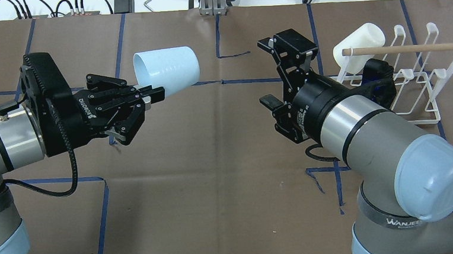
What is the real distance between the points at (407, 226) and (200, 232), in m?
0.456
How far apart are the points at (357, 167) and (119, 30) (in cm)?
82.5
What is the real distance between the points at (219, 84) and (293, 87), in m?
0.463
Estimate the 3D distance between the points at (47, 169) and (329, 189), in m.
0.612
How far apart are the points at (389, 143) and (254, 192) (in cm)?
46.2
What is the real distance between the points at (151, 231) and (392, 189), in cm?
53.2
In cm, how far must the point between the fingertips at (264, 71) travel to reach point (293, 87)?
9.4
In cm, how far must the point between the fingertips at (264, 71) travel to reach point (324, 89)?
15.0
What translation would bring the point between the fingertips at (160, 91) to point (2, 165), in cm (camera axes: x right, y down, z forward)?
-17.8, 11.3, -11.0
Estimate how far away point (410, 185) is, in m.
0.391
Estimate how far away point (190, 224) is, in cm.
84.0
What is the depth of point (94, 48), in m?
1.047
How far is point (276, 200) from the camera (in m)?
0.855
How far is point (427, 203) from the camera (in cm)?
38.6
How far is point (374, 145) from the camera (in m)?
0.424
